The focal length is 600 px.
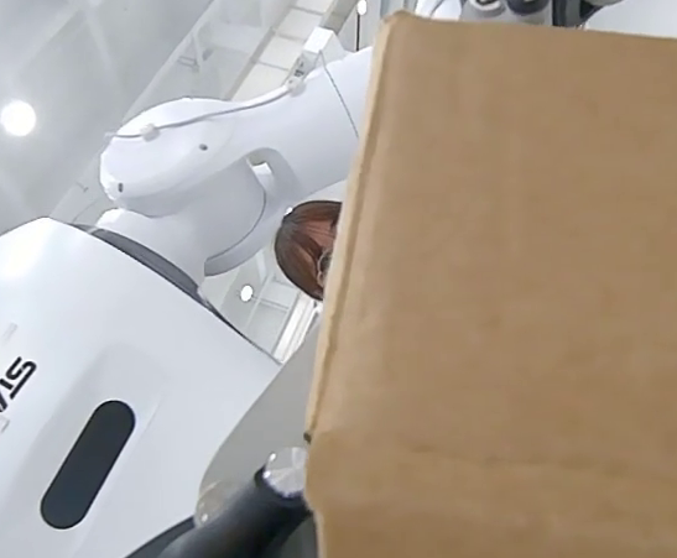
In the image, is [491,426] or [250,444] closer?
[491,426]

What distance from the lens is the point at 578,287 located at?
0.223 feet

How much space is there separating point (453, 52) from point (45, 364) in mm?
292

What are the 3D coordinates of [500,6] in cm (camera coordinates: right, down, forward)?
(3.5, -6.1, 12.9)

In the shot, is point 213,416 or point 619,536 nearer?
point 619,536

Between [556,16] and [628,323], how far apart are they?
0.098 m

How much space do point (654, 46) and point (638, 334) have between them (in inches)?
2.22

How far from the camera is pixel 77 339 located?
1.081ft

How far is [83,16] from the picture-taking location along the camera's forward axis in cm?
425.3

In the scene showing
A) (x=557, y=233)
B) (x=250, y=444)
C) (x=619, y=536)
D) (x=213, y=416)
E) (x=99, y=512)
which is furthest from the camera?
(x=213, y=416)

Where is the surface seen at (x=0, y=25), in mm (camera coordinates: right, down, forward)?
(-2220, -1659, 3957)

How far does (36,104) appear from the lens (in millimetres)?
4264

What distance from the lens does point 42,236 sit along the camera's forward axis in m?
0.398

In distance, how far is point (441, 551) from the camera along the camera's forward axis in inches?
2.08

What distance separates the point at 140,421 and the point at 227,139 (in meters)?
0.230

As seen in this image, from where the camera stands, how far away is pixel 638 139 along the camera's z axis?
3.24 inches

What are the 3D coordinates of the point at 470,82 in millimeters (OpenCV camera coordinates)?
(20, -30, 90)

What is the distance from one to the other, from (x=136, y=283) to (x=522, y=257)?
0.342 m

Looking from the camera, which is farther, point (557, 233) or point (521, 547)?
point (557, 233)

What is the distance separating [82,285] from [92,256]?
3.0 cm

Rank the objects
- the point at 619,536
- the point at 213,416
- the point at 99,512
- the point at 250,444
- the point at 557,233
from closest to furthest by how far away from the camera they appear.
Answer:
the point at 619,536 < the point at 557,233 < the point at 250,444 < the point at 99,512 < the point at 213,416

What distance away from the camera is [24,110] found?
13.817 ft

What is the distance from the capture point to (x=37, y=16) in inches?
162.68
